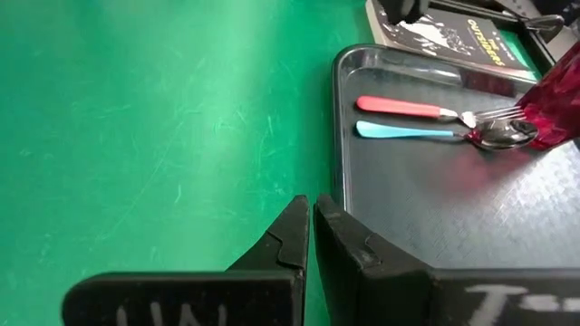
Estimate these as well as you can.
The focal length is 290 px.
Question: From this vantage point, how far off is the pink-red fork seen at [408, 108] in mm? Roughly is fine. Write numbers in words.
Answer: Three hundred twenty-one millimetres

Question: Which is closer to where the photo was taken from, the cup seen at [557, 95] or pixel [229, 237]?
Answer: Pixel [229, 237]

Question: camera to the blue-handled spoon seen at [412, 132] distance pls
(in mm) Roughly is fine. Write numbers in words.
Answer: Three hundred eleven millimetres

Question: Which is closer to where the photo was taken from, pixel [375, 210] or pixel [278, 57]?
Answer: Pixel [375, 210]

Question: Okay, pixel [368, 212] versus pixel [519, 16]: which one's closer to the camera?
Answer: Pixel [368, 212]

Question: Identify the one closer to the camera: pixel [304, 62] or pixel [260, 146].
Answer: Pixel [260, 146]

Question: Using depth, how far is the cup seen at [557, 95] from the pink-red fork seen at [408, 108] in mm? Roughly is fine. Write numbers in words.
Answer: One hundred fifty-four millimetres

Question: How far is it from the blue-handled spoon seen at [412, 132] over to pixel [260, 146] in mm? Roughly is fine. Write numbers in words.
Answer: One hundred sixty-three millimetres

